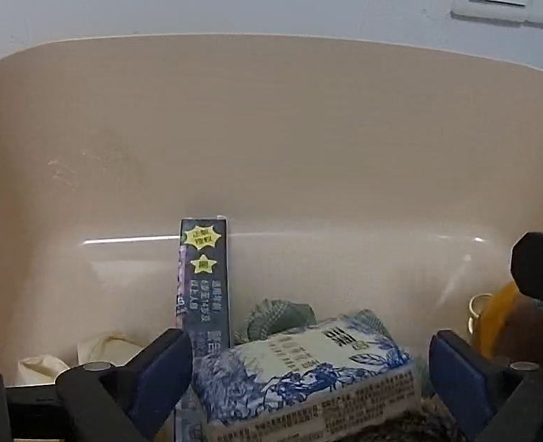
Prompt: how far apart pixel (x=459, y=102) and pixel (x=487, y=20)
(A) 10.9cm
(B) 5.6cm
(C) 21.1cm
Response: C

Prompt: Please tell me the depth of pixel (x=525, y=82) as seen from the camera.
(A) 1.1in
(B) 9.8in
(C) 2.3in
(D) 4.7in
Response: B

